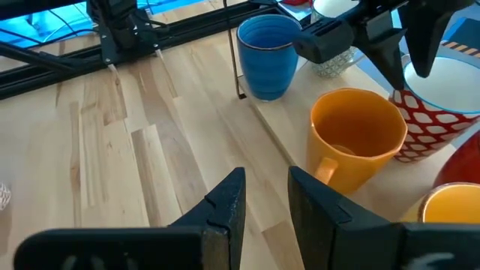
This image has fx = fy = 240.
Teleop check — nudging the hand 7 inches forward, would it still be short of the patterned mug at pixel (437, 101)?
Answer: No
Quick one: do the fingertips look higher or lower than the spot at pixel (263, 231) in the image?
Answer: Higher
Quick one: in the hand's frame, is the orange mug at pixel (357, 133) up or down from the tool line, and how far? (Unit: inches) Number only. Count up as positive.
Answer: -1.7
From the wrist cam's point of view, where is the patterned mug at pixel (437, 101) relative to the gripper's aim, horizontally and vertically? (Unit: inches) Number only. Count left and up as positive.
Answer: -6.8, 0.2
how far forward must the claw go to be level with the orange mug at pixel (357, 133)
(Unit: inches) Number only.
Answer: 6.8
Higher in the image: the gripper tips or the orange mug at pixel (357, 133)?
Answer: The orange mug at pixel (357, 133)
